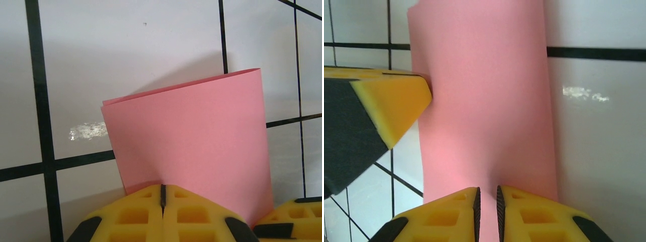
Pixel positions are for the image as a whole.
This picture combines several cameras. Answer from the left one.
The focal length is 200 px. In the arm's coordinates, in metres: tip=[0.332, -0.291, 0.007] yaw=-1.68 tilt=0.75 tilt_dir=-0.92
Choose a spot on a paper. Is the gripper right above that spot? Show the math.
Paper: at (191, 141)
Where the gripper would land: (159, 193)
Gap right in the image ~ 0.011 m
Gap up in the image ~ 0.024 m
Image right, in the arm's axes = (cos(yaw), sin(yaw)) = (cos(-1.68), sin(-1.68)) = (-0.109, -0.994)
Image up, in the arm's axes = (-sin(yaw), cos(yaw)) = (0.994, -0.109)
Move = gap right * image right + gap up * image up = 0.011 * (-0.109, -0.994) + 0.024 * (0.994, -0.109) = (0.023, -0.014) m
Target = tip + move = (0.332, -0.291) + (0.023, -0.014) = (0.355, -0.305) m
Length of the move = sqrt(0.023**2 + (-0.014)**2) = 0.027 m
Lined up (within 0.02 m)? 0.027 >= 0.02, so no
